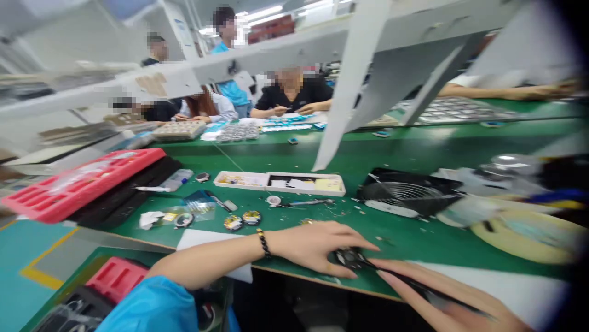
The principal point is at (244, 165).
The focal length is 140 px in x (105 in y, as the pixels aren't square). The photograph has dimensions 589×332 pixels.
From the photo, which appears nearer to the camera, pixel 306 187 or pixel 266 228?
pixel 266 228

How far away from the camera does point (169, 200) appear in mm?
473

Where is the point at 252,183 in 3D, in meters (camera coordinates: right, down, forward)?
(0.026, 0.078, 0.471)

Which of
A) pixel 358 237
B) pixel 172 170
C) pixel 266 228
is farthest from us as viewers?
pixel 172 170

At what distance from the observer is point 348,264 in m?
0.25

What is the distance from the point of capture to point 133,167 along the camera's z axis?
45.4cm

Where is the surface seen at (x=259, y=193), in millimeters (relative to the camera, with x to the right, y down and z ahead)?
(45, 109, 431)

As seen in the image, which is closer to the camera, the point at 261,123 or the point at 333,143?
the point at 333,143

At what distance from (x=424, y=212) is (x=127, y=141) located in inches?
50.47

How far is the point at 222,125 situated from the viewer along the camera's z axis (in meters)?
1.02

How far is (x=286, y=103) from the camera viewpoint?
1.01 meters

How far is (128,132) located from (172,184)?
77.2 centimetres

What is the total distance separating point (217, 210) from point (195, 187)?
154mm

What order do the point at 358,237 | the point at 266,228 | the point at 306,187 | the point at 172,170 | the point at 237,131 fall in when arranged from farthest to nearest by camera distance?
the point at 237,131
the point at 172,170
the point at 306,187
the point at 266,228
the point at 358,237

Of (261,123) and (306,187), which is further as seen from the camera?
(261,123)

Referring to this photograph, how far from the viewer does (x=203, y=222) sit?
1.262 feet

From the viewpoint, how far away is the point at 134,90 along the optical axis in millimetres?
364

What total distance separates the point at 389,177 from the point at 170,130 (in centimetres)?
108.7

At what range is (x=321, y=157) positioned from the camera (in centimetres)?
28.8

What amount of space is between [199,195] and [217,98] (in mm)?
1068

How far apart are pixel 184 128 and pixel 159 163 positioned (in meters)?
0.50

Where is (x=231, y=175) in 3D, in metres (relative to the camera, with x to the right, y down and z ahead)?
(-0.046, 0.046, 0.518)

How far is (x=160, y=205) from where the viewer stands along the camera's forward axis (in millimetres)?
460
